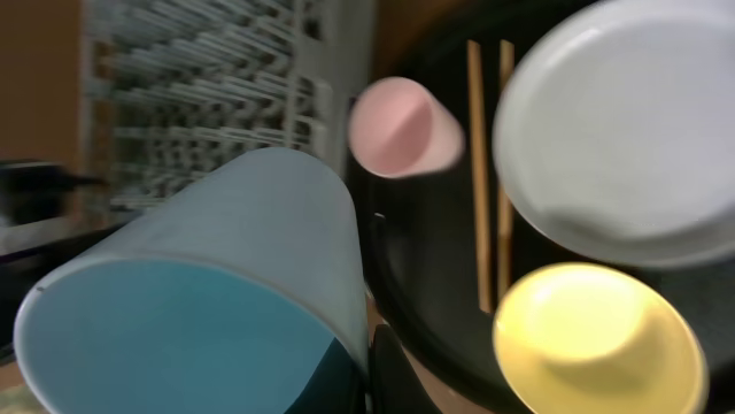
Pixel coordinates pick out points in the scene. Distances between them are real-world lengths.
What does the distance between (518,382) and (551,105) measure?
218mm

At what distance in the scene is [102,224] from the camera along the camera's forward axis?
0.63 meters

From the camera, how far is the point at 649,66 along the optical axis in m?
0.26

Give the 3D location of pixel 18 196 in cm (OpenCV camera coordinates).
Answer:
(-24.9, -0.7, 26.6)

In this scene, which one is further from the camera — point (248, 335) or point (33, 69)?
point (33, 69)

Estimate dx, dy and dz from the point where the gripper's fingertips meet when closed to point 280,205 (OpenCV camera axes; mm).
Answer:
(-21, -35, 1)

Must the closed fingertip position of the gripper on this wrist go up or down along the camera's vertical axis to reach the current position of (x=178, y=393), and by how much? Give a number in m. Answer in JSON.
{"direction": "down", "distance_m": 0.019}

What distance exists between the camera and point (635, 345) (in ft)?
0.89

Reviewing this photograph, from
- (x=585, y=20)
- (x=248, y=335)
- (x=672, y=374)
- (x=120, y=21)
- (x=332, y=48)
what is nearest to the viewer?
(x=248, y=335)

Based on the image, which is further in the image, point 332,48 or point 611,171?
point 332,48

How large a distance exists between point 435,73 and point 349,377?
339 millimetres

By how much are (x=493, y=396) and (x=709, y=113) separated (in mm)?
267

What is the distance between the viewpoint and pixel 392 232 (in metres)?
0.39

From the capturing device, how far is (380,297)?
0.39 metres

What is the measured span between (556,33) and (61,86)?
78.8 centimetres

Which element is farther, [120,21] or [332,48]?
[120,21]

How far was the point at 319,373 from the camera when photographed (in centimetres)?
6.7

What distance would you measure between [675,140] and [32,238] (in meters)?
0.47

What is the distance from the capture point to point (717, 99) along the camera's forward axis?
244 mm

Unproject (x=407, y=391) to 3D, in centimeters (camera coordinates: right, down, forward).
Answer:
(0.7, 3.0, 6.1)

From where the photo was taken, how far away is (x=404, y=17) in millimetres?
379

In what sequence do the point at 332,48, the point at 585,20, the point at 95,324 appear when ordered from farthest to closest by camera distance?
1. the point at 332,48
2. the point at 585,20
3. the point at 95,324

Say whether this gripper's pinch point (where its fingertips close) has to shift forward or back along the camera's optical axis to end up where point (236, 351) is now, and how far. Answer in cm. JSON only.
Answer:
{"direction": "forward", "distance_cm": 2.3}

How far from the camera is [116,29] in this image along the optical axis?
0.62 meters

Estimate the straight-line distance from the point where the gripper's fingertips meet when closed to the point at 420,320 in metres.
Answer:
0.29

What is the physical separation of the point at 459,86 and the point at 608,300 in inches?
8.49

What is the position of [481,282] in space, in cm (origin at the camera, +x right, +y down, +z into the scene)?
(10.5, 6.8, 33.4)
